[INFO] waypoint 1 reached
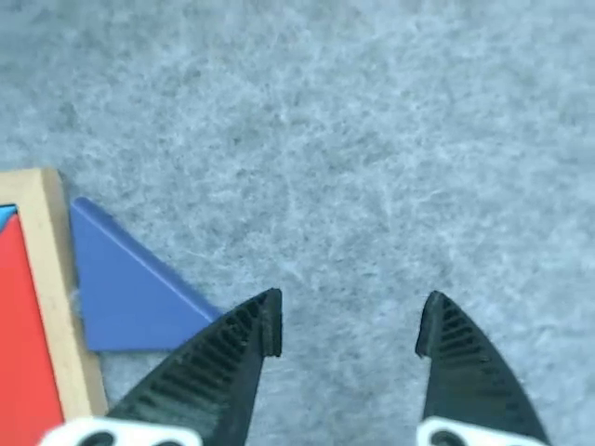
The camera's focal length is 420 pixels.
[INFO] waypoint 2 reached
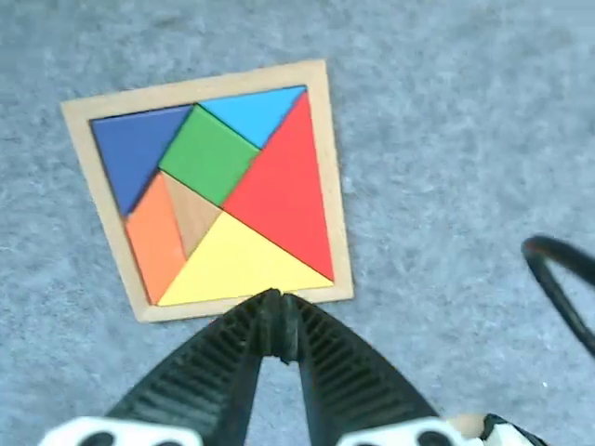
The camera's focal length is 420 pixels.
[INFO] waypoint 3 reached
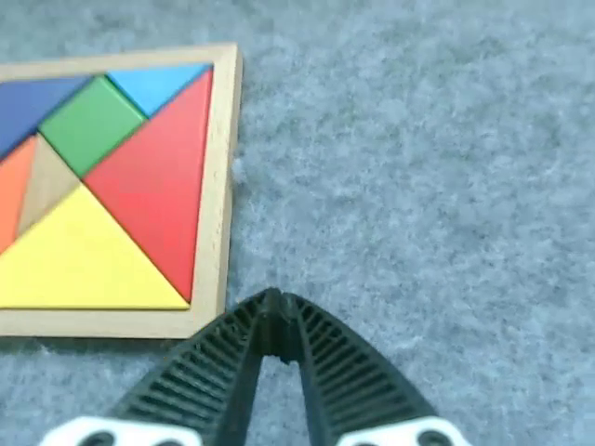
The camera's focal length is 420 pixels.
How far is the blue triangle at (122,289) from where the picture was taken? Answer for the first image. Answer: around 12.6 cm
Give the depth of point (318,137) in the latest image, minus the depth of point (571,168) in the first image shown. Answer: 4.0 cm
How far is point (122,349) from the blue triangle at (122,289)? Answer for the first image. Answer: around 1.9 cm
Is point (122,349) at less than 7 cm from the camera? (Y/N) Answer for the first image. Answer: N
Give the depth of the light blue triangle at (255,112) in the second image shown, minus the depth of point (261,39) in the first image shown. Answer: 6.2 cm
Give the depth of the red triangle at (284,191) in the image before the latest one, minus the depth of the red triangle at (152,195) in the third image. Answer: 4.1 cm
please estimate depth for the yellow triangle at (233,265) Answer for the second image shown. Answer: around 21.4 cm
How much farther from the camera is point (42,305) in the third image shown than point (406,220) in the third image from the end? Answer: 2.4 cm
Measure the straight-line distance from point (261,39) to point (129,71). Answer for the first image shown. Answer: around 4.1 cm
